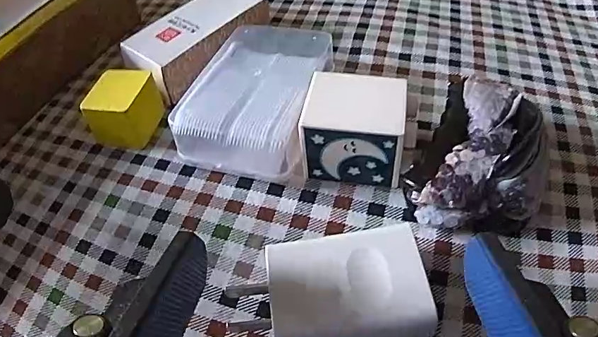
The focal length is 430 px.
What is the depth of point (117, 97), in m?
0.180
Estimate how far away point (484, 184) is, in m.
0.137
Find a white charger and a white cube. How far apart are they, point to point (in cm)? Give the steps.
White charger: at (346, 295), depth ≈ 11.7 cm
White cube: at (354, 116), depth ≈ 15.7 cm
Offset in the image plane ≈ 5.2 cm
Depth offset = 15.7 - 11.7 = 4.0 cm
Distance = √(offset in the image plane² + depth offset²) = √(5.2² + 4.0²) = 6.6 cm
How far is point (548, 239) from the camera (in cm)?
14.9
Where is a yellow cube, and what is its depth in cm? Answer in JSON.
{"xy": [123, 110], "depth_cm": 17.3}
